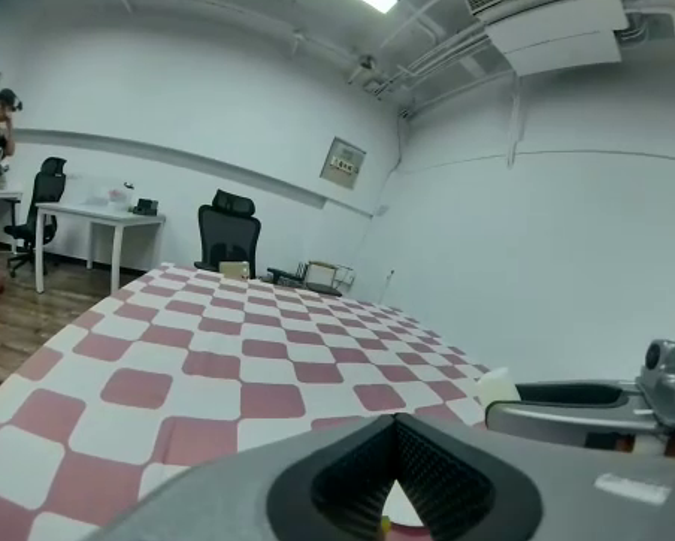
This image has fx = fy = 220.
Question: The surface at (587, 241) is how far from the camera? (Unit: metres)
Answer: About 0.799 metres from the camera.

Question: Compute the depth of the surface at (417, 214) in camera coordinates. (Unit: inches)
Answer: Approximately 89.6 inches.

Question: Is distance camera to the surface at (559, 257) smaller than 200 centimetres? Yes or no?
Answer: Yes

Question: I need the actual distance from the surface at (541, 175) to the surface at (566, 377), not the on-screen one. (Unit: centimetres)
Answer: Straight line: 134.8 centimetres.

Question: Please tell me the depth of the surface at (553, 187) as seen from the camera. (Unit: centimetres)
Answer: Close to 105.2 centimetres.

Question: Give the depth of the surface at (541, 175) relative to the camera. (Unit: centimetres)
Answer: Estimated at 114.2 centimetres.

